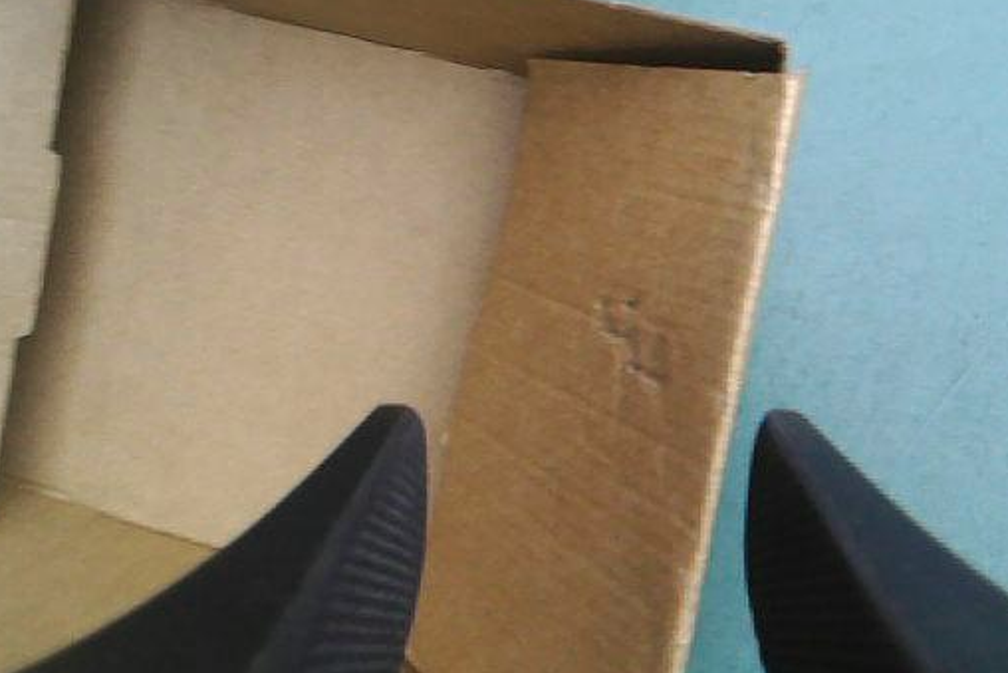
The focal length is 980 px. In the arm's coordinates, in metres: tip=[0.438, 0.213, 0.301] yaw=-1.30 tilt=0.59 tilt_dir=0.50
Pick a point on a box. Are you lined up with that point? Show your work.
Box: at (368, 177)
Where the gripper would land: (665, 448)
Offset right in the picture ≈ -0.092 m
Offset up in the picture ≈ 0.083 m
Picture right, in the arm's axes = (cos(yaw), sin(yaw)) = (cos(-1.30), sin(-1.30)) = (0.267, -0.964)
Picture up, in the arm's axes = (-sin(yaw), cos(yaw)) = (0.964, 0.267)
Move = offset right × picture right + offset up × picture up = -0.092 × (0.267, -0.964) + 0.083 × (0.964, 0.267) = (0.055, 0.111) m
New position = tip + move = (0.438, 0.213) + (0.055, 0.111) = (0.493, 0.324) m
Distance to move = √(0.055² + 0.111²) = 0.124 m
Lined up (within 0.02 m)? 0.124 ≥ 0.02, so no
